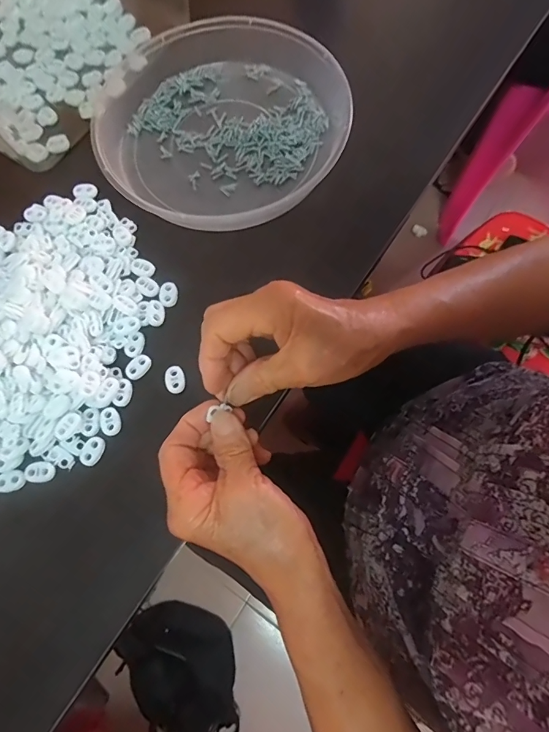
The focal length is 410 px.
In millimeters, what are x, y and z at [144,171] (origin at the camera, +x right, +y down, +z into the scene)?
(-129, -193, 407)

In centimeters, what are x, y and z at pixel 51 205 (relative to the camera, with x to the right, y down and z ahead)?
(-21.3, -15.3, 39.0)

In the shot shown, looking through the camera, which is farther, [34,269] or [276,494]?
[34,269]

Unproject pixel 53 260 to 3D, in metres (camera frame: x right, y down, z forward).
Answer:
(-0.194, -0.093, 0.359)

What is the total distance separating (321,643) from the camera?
0.773 feet

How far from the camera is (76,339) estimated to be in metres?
0.331

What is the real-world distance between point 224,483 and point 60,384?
0.167 m

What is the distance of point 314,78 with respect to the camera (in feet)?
1.365

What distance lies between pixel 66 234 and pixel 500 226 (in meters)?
0.697

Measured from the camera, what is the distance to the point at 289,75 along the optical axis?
42.9 centimetres

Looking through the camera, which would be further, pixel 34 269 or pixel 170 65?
pixel 170 65

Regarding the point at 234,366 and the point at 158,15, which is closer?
the point at 234,366

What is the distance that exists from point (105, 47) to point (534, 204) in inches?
55.70

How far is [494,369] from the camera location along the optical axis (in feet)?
1.565

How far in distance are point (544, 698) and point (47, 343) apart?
0.375 meters

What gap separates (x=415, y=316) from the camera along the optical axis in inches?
10.19

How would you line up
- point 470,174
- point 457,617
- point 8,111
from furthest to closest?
point 470,174
point 8,111
point 457,617

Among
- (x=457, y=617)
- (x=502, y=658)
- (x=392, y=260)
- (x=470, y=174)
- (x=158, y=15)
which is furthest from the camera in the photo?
(x=392, y=260)

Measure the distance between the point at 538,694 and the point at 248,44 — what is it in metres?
0.564

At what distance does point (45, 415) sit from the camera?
1.023 feet

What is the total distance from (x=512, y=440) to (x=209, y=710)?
0.980 m

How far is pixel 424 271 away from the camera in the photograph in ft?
2.349

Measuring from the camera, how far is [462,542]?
265 millimetres
